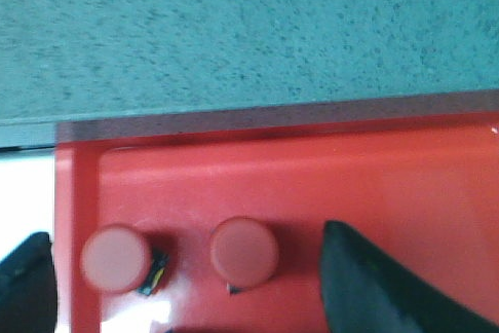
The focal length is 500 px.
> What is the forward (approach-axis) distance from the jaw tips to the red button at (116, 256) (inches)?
5.1 in
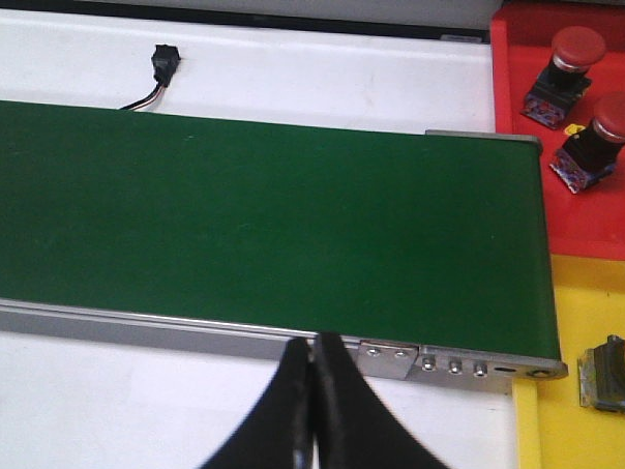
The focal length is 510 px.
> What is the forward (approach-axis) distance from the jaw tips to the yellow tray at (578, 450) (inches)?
6.1 in
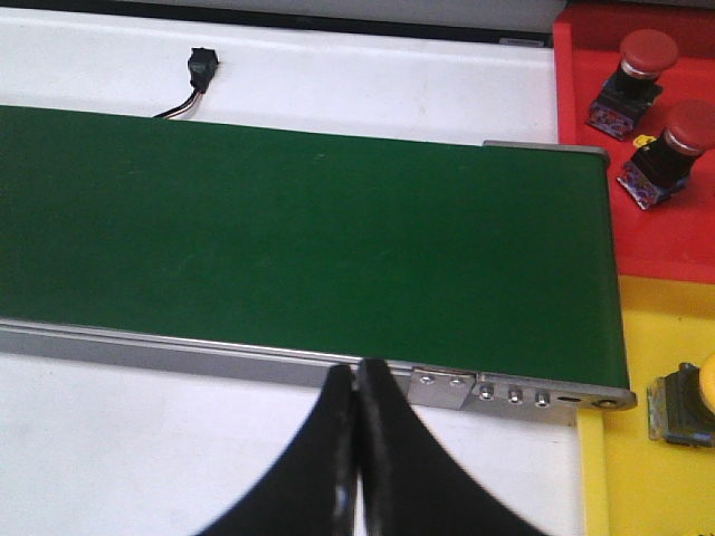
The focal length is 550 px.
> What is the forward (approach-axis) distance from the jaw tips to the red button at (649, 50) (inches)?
12.1 in
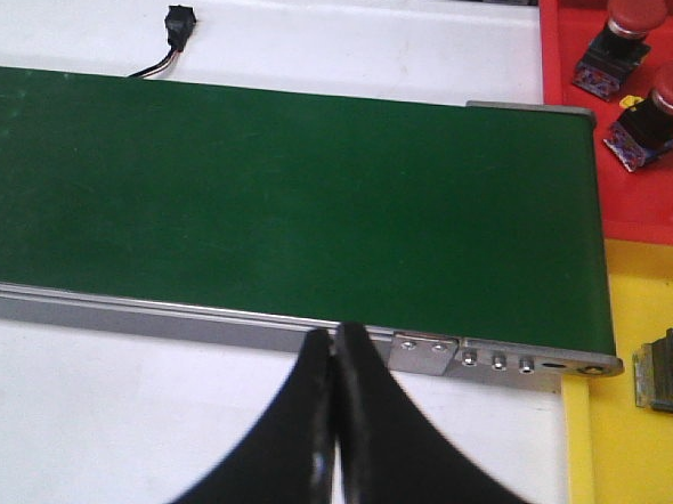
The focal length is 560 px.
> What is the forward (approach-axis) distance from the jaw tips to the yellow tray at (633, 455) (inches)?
6.1 in
